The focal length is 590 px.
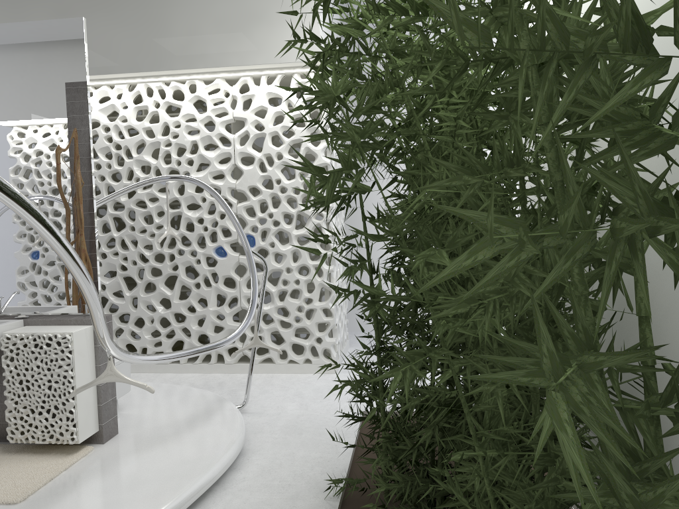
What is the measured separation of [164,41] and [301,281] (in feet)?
8.94

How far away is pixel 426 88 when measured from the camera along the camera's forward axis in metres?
1.88

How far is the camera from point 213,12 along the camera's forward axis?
5.65 metres

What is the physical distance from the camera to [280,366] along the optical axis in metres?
6.21

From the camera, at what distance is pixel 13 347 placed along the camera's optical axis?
3.69m

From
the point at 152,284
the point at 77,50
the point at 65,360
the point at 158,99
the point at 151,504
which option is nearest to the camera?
the point at 151,504

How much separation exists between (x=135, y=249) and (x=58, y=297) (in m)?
2.35

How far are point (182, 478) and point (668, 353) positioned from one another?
2631 millimetres

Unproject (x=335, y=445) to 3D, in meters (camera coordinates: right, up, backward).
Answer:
(-0.03, -1.36, -4.20)

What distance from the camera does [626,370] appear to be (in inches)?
35.3

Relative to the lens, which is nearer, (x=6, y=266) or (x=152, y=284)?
(x=6, y=266)

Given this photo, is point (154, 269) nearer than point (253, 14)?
No

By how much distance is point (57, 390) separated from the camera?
3665mm

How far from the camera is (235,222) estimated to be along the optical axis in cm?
508

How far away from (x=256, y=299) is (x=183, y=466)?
4.67 feet

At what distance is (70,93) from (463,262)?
4.01m

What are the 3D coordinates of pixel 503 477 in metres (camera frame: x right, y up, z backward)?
(0.37, -0.50, -1.33)

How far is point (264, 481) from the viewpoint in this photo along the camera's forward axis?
365 centimetres

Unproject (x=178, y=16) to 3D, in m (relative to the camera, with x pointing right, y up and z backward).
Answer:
(-1.56, 2.30, -5.70)

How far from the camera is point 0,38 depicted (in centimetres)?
398

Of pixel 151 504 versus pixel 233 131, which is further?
pixel 233 131

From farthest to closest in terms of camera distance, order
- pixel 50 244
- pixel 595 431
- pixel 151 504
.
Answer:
pixel 151 504, pixel 50 244, pixel 595 431

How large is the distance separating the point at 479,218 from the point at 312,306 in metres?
5.55
